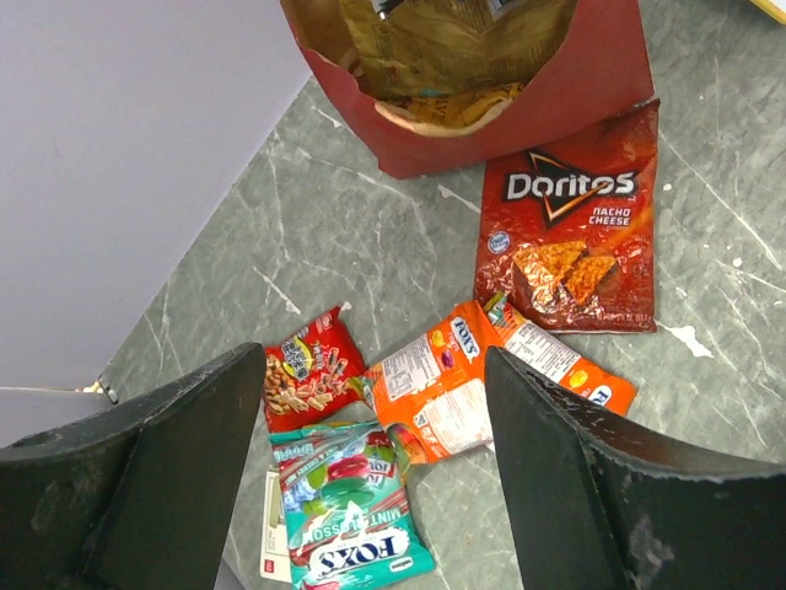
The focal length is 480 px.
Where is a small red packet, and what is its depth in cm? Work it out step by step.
Pixel: (315, 369)
Edge pixels: (289, 339), (330, 415)
Apparent span = √((330 − 289)² + (415 − 339)²) = 86 px
Physical span ≈ 9.9 cm
Depth = focal length × physical span ÷ apparent span = 480 × 9.9 ÷ 86 = 55.3 cm
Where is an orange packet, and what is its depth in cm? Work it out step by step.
Pixel: (525, 338)
Edge pixels: (485, 307), (628, 408)
Apparent span = √((628 − 485)² + (408 − 307)²) = 175 px
Physical span ≈ 16.0 cm
Depth = focal length × physical span ÷ apparent span = 480 × 16.0 ÷ 175 = 43.9 cm
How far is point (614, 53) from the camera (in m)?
0.367
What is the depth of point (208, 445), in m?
0.108
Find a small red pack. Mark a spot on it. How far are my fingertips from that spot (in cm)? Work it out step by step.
Where the fingertips would meet: at (395, 359), depth ≈ 14.9 cm
Small red pack: at (566, 245), depth ≈ 47.4 cm
Ahead = object depth − fingertip depth = 47.4 − 14.9 = 32.5 cm
Right of the fingertips ≈ 17.2 cm
Down from the fingertips ≈ -7.1 cm
Distance = √(ahead² + right² + down²) = √(32.5² + 17.2² + (-7.1)²) = 37.4 cm
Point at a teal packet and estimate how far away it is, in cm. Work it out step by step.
Pixel: (350, 527)
Edge pixels: (285, 516), (406, 497)
Apparent span = √((406 − 285)² + (516 − 497)²) = 122 px
Physical span ≈ 12.1 cm
Depth = focal length × physical span ÷ apparent span = 480 × 12.1 ÷ 122 = 47.6 cm
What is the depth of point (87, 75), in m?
0.492
